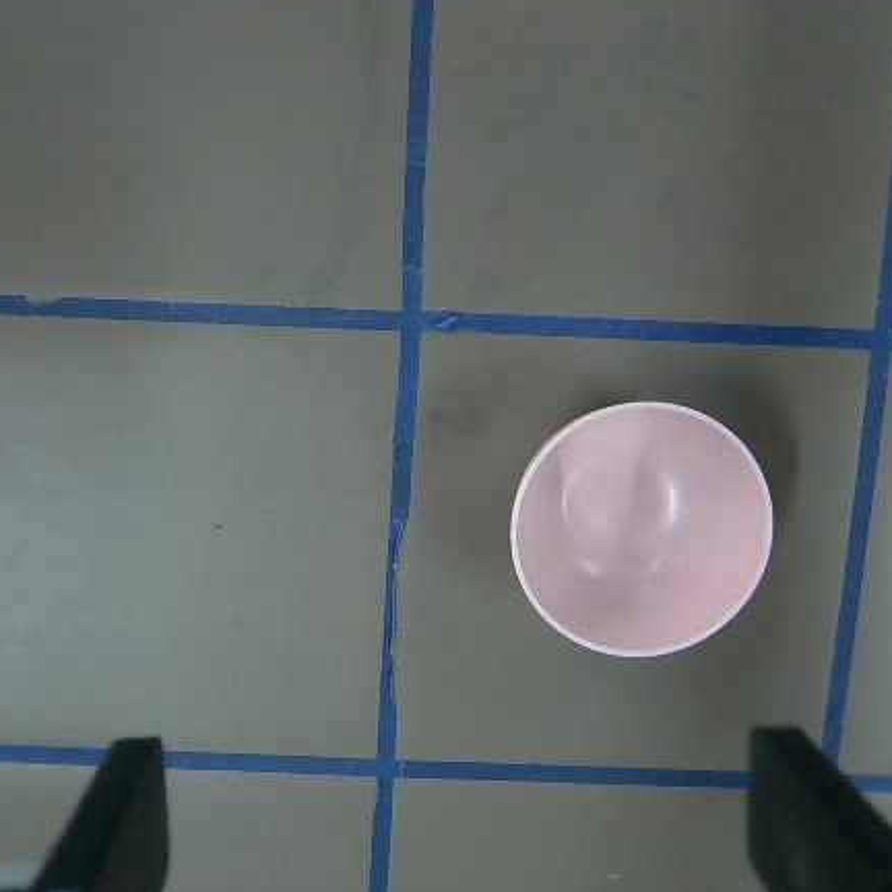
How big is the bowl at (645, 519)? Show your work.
Actual span ≈ 12.1 cm
Edge pixels: (511, 529), (771, 529)
Span in pixels = 771 - 511 = 260 px
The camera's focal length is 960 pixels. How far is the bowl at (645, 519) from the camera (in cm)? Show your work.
Depth = focal length * actual span / span in pixels = 960 * 12.1 / 260 = 44.7 cm
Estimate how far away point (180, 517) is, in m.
0.49
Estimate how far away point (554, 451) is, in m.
0.49
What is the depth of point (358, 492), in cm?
49.2
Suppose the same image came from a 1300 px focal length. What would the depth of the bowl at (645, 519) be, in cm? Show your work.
Depth = focal length * actual span / span in pixels = 1300 * 12.1 / 260 = 60.5 cm
